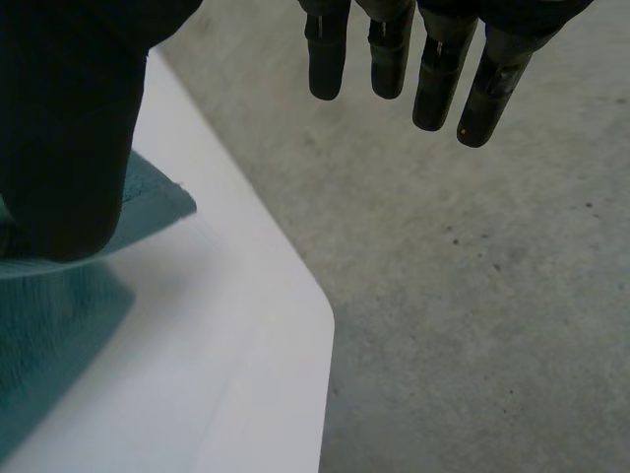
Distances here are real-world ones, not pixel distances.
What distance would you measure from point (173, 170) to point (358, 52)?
273mm

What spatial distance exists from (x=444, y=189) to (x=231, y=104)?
31.4cm

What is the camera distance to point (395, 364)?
636 millimetres

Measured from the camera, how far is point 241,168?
55.7 cm

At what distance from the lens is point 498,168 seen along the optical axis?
1.688 ft

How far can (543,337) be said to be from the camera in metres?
0.586

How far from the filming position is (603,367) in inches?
23.21

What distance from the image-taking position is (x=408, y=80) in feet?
1.615

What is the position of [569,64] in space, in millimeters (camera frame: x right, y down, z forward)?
(312, -204, 464)

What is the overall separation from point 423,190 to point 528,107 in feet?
0.534

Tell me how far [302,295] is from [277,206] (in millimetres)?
135

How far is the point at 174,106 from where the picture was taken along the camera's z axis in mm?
485

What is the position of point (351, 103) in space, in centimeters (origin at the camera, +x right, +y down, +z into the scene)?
(5.3, -17.0, 51.1)

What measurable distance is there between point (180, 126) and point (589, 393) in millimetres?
726

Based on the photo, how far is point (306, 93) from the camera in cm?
51.3

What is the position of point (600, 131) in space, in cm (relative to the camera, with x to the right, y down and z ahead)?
(36.5, -12.8, 48.4)

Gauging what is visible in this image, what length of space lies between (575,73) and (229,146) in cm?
44.9

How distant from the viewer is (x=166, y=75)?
503 mm
